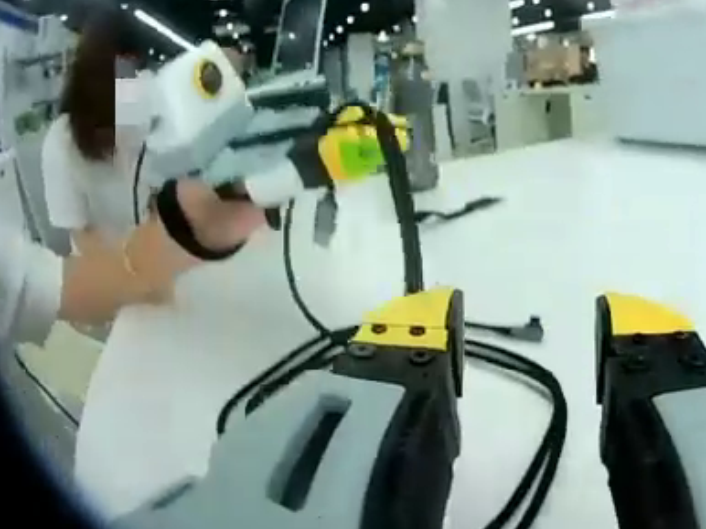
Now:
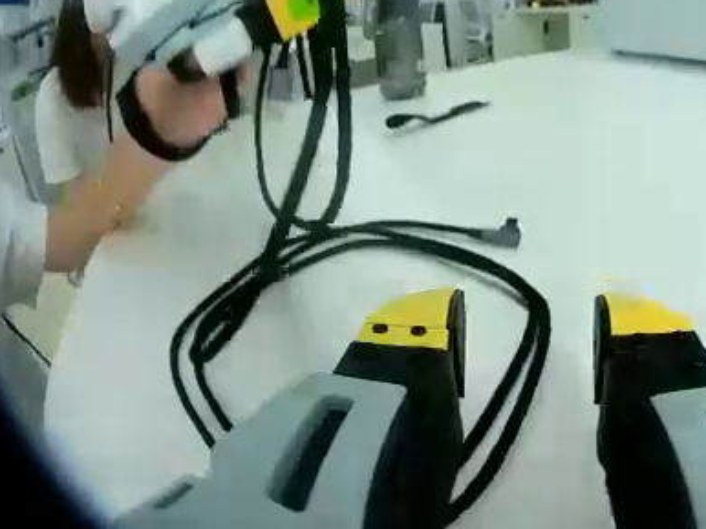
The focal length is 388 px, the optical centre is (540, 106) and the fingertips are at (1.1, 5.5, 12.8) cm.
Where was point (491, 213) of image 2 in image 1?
[514, 311]
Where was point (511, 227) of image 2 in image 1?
[534, 325]
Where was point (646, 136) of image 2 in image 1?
[651, 230]
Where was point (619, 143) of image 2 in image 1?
[626, 238]
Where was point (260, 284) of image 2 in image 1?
[295, 373]
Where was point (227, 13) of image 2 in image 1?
[276, 148]
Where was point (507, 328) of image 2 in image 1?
[532, 421]
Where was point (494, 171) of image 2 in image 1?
[513, 267]
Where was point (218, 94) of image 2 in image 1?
[260, 214]
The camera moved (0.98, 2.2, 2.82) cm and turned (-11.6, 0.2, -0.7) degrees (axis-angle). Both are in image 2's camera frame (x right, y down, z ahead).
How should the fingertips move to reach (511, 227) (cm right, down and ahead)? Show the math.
In image 1: (534, 325)
Lens distortion: large, but it has little effect on this depth
With the camera's turn undone = (534, 325) rotated by (11.6, -0.2, 0.7) degrees = (531, 231)
Disparity in x = 531 - 511 = 20 px
Pixels from centre = 531 - 540 = -9 px
Depth = (focal length * move right - pixels from centre * move ahead) / disparity = (388 * 0.98 - (-9) * 2.82) / 20 = (380.24 - (-25.38)) / 20 = 405.62 / 20 = 20.3 cm
Right of the camera: about -1.6 cm
Down from the camera: about 6.5 cm
Offset = (right, down, depth) - fingertips = (-1.6, 6.5, 20.3) - (1.1, 5.5, 12.8) = (-2.7, 1.0, 7.5) cm
Is that point where the fingertips would close? no
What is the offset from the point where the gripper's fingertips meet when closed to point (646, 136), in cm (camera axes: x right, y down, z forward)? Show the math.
In image 1: (651, 230)
Lens distortion: too large to triangulate
Depth by eye: about 34.6 cm
Right of the camera: about 9.7 cm
Down from the camera: about 2.7 cm
Offset = (right, down, depth) - fingertips = (9.7, 2.7, 34.6) - (1.1, 5.5, 12.8) = (8.6, -2.8, 21.8) cm
Is that point where the fingertips would close? no
